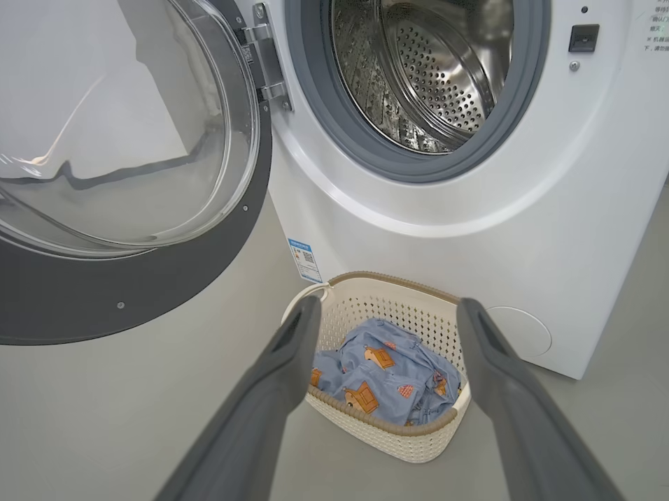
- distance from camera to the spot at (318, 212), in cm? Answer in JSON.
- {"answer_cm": 59.4}
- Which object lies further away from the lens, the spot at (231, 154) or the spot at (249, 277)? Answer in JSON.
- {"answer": "spot at (249, 277)"}
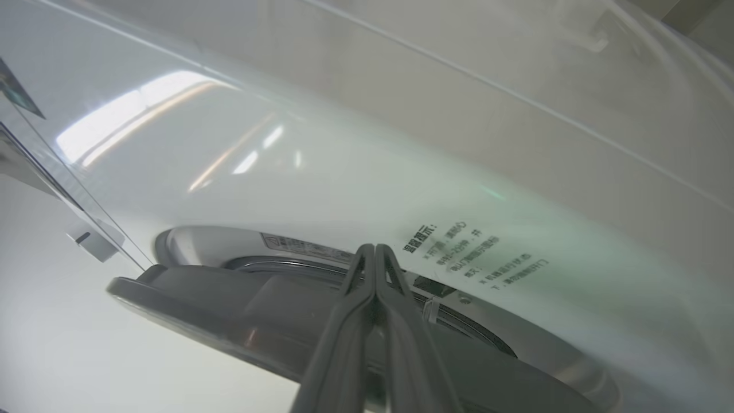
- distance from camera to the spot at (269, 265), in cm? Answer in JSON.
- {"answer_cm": 23.9}
